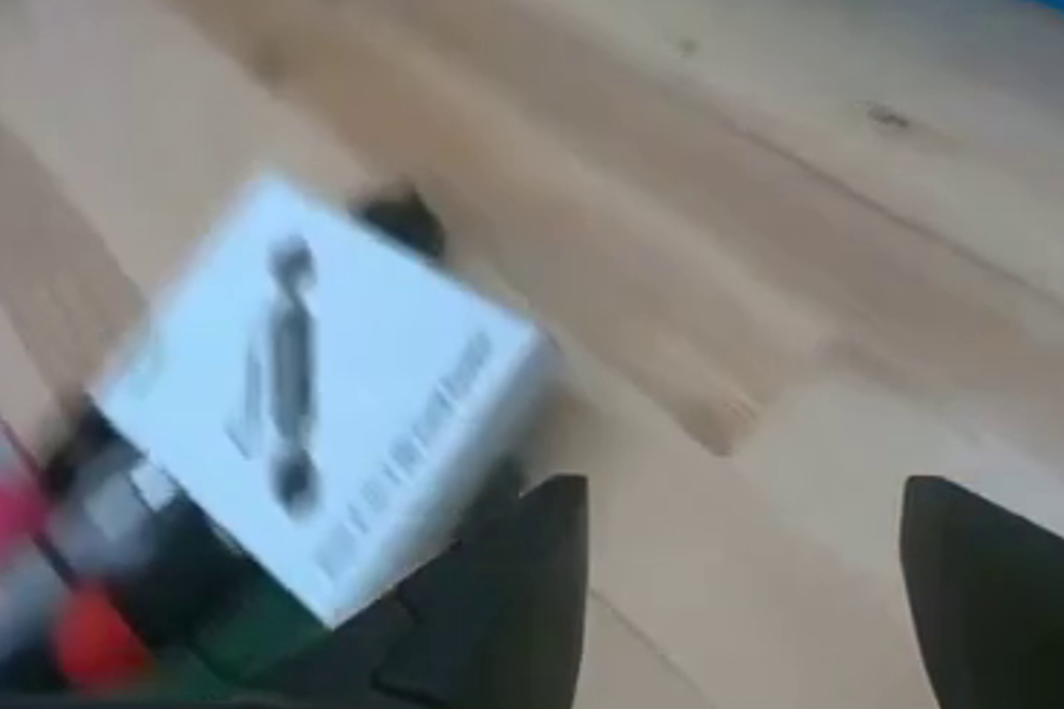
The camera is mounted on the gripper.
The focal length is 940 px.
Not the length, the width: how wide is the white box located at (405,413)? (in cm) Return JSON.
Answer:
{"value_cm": 8}
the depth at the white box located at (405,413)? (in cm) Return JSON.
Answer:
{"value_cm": 23}
